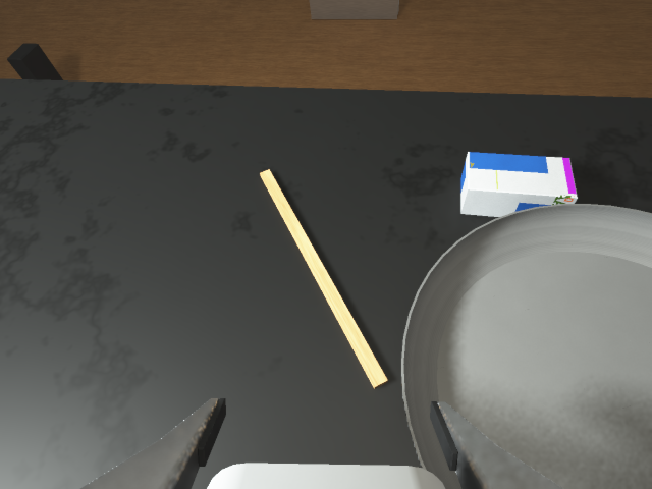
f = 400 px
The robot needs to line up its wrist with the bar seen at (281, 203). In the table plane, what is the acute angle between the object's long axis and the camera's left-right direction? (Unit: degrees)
65

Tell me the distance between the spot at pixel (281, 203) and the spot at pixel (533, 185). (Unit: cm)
17.6

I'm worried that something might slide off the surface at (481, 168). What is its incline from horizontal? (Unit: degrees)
0

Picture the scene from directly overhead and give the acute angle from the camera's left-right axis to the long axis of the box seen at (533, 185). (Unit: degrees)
11

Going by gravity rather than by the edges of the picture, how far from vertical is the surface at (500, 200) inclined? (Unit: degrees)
0

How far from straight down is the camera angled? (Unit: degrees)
35

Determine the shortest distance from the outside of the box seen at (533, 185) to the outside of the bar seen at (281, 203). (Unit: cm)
10.7

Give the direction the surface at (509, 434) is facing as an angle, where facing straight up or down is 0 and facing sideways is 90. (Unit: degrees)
0

